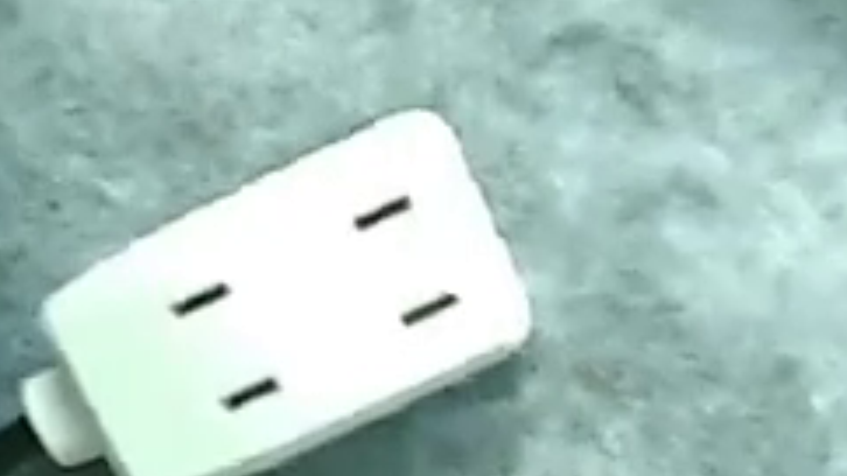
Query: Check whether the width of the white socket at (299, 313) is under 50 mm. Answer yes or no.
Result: Yes
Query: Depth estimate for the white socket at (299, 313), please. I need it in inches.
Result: 6.8 in
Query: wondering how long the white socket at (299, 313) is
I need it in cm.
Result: 5.9 cm
